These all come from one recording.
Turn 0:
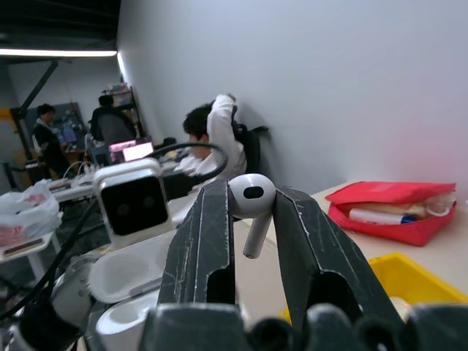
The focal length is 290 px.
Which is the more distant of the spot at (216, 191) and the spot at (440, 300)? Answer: the spot at (440, 300)
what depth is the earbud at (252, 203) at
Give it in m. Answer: roughly 0.095m
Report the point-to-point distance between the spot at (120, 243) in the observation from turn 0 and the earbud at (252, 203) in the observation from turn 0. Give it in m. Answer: roughly 0.137m
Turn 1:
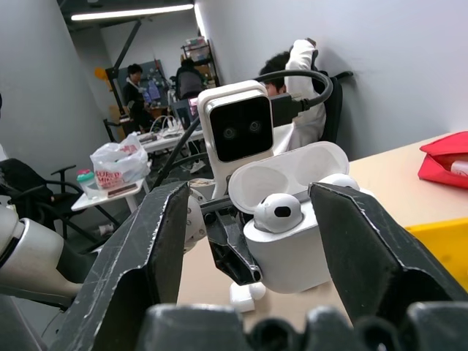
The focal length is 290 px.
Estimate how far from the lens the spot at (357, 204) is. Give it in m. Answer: roughly 0.073m
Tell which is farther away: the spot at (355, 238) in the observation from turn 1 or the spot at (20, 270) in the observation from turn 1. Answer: the spot at (20, 270) in the observation from turn 1
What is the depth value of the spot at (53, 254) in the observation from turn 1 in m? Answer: roughly 0.280m
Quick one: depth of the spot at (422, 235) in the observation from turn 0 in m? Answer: roughly 0.524m
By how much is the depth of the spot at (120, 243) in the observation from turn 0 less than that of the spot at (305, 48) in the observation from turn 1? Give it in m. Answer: 1.104m
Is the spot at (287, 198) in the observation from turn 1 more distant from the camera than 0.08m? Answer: yes
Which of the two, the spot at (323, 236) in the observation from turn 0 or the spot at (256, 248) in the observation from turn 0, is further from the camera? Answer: the spot at (256, 248) in the observation from turn 0
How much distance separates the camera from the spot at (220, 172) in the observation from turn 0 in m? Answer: roughly 0.238m
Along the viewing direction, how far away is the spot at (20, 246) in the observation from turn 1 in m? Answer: roughly 0.253m
